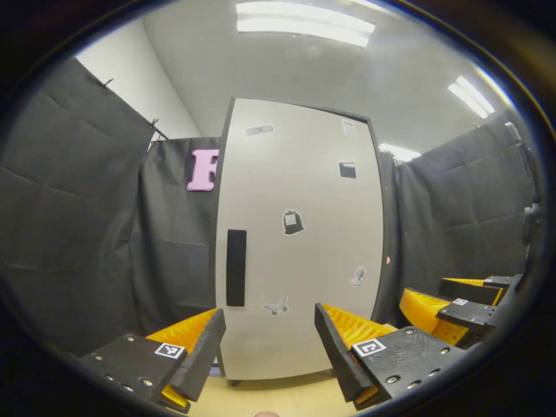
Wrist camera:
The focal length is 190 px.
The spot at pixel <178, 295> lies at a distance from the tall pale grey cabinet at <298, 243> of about 85.3cm.
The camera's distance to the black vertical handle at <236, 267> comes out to 32.6cm.
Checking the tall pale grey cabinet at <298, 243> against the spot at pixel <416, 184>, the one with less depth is the tall pale grey cabinet at <298, 243>.
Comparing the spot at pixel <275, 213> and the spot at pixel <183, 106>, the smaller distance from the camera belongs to the spot at pixel <275, 213>.
